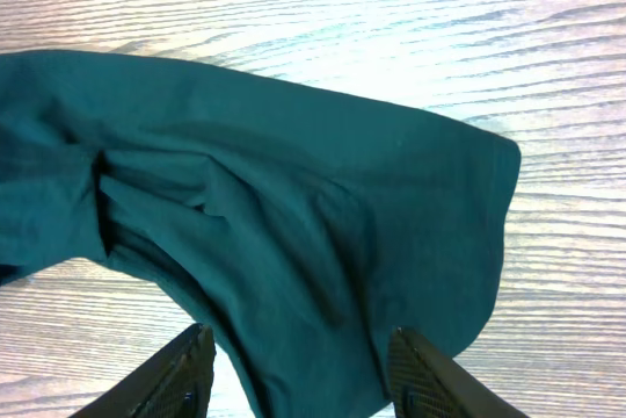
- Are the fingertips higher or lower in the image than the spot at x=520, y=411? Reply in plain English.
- In the image, the fingertips appear higher than the spot at x=520, y=411.
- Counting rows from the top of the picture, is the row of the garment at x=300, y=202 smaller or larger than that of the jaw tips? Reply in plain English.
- The row number is smaller for the garment at x=300, y=202.
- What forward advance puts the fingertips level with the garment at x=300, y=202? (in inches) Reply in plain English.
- The forward offset of the garment at x=300, y=202 from the gripper's fingertips along the gripper's pointing direction is 6.7 inches.
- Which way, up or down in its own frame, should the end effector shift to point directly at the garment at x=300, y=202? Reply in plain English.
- For pointing at the garment at x=300, y=202, the required vertical shift in the end effector's frame is down.
